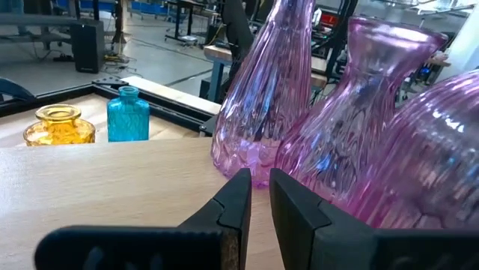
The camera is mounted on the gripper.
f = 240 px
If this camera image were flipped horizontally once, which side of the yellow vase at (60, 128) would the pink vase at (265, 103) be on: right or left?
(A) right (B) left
B
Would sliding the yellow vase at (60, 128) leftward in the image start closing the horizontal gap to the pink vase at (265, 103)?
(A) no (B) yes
A
